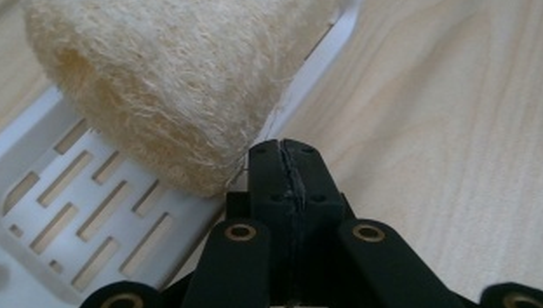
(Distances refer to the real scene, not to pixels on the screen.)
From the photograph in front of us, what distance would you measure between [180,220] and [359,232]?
0.211ft

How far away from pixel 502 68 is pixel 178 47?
5.14 inches

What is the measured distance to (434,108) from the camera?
143 millimetres

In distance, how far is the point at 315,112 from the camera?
0.458 feet

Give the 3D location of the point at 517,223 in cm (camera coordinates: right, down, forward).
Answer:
(8.0, 2.3, 12.8)

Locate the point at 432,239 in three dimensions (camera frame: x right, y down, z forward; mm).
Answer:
(51, 27, 124)

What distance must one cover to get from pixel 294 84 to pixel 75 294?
0.327 ft

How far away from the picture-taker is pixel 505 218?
128 millimetres

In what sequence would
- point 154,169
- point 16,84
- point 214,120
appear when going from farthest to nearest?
point 16,84 → point 154,169 → point 214,120

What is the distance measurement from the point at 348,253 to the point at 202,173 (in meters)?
0.04

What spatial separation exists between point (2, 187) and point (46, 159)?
15mm

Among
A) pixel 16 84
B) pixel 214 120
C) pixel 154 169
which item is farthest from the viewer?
pixel 16 84

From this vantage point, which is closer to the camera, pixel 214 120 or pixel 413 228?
pixel 214 120

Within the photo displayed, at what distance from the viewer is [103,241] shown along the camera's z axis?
4.53 inches

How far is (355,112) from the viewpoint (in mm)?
141

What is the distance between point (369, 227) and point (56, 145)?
0.11 meters

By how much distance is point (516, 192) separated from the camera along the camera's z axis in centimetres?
13.2

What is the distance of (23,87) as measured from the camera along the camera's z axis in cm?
13.7

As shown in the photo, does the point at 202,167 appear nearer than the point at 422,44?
Yes

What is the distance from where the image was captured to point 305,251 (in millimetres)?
79

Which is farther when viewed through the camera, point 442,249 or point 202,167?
point 442,249

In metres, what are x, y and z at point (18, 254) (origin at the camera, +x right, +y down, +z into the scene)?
(-0.073, 0.029, 0.104)

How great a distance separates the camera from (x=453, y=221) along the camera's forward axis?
12.7 centimetres
